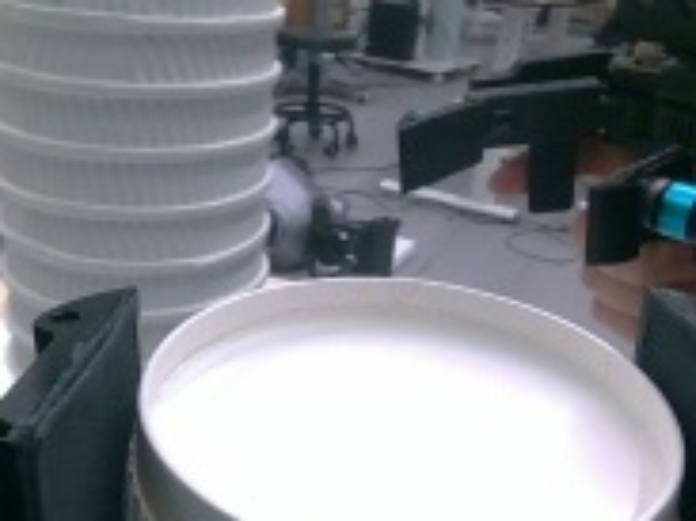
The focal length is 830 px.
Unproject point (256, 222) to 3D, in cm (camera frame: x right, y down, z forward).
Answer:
(-2.6, -1.0, 23.5)

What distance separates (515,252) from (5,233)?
2494 mm

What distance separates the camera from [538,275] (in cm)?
248.1

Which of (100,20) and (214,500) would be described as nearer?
(214,500)

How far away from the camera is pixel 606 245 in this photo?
0.747 ft

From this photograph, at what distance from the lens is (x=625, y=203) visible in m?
0.23

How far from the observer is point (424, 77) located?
16.020ft

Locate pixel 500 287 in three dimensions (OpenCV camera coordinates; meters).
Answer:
(0.432, 0.079, 2.379)

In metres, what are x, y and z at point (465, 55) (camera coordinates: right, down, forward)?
(0.700, -1.217, 5.098)

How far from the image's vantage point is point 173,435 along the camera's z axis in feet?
0.27

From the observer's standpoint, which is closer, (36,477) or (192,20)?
(36,477)

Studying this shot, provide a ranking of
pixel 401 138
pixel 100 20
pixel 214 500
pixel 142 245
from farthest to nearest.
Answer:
pixel 401 138, pixel 142 245, pixel 100 20, pixel 214 500

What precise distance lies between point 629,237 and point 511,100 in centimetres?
9.3

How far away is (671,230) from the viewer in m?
0.23

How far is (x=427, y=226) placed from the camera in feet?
9.13

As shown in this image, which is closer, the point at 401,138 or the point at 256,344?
the point at 256,344

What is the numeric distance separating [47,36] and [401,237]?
2483mm

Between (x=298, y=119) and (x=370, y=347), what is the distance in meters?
3.35

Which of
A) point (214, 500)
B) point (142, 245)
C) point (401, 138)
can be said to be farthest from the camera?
point (401, 138)

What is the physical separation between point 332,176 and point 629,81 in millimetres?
2824

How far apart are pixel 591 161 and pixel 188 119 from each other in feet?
0.57

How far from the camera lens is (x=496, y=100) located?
30.5 cm

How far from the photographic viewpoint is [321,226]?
222.5cm
